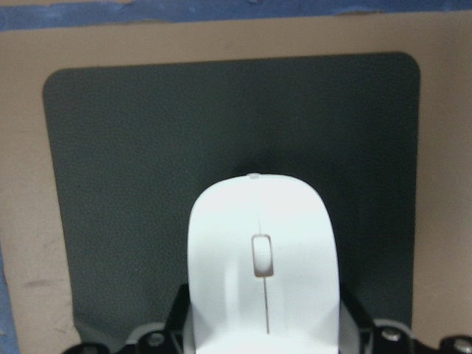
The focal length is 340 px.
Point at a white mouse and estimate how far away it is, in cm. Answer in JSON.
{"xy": [264, 279], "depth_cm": 13.2}
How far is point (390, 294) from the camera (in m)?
0.17
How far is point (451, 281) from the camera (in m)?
0.17
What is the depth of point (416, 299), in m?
0.17
